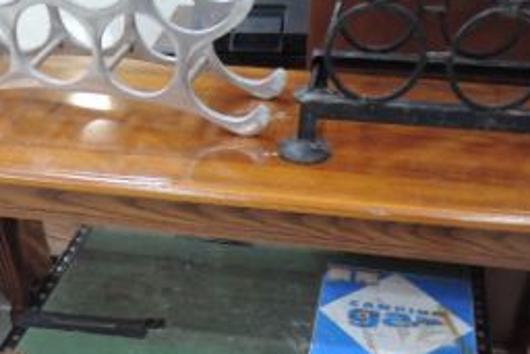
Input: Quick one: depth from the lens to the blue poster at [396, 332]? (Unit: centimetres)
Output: 167.0
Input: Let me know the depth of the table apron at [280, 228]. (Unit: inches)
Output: 57.4
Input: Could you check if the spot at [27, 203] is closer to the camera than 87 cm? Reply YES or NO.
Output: NO
